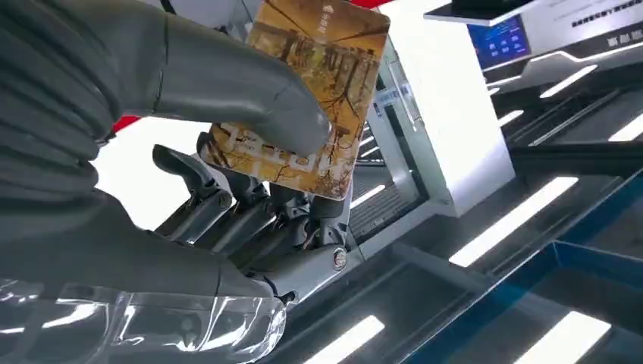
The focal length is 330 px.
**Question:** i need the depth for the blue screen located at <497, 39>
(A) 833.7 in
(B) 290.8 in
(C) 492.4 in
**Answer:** (B) 290.8 in

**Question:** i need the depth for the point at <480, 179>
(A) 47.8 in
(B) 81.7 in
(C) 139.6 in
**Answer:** (C) 139.6 in

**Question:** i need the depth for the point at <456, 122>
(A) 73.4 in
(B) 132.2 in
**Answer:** (B) 132.2 in

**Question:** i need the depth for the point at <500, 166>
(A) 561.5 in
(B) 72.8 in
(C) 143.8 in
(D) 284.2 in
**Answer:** (C) 143.8 in

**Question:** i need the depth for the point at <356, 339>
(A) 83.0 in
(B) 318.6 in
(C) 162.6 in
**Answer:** (A) 83.0 in

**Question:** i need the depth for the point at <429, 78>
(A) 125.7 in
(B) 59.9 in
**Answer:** (A) 125.7 in

